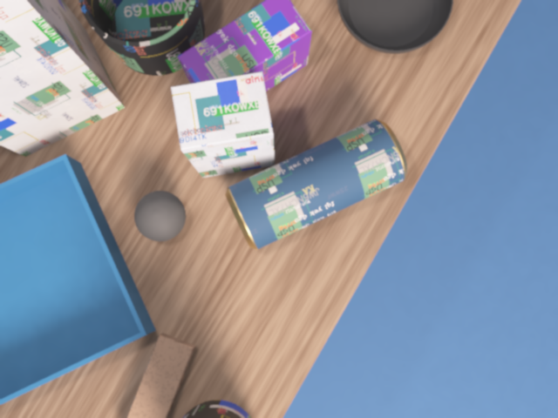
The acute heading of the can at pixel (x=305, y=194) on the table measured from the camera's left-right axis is 25°.
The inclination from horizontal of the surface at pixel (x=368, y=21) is 0°.
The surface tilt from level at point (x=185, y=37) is 89°.
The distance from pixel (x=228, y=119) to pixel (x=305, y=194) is 9.0 cm.
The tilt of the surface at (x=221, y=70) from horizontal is 0°.
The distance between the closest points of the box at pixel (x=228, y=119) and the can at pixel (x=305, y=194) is 0.5 cm.
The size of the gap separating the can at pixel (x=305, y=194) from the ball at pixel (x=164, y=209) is 3.4 cm.
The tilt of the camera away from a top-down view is 6°.
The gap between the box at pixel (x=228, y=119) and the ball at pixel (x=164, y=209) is 2.5 cm.
